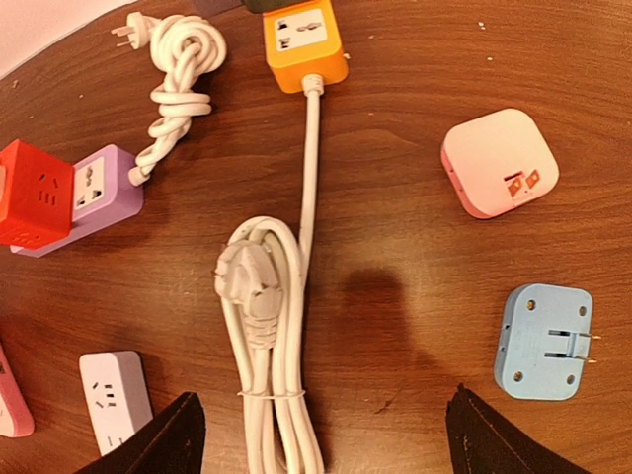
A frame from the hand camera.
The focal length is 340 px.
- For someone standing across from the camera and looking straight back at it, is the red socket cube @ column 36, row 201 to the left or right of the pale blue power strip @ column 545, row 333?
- right
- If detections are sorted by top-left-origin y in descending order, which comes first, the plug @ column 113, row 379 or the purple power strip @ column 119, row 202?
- the plug
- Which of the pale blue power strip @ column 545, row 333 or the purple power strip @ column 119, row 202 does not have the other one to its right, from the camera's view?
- the pale blue power strip
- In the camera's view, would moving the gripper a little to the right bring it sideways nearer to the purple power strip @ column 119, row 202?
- no
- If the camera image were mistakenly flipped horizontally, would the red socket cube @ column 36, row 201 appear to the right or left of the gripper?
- right
